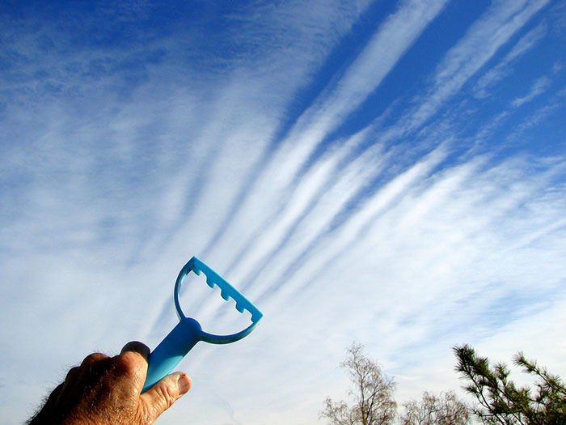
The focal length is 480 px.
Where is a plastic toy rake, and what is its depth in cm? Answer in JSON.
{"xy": [193, 326], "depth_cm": 46.5}
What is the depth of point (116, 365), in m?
0.368
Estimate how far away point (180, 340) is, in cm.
45.3
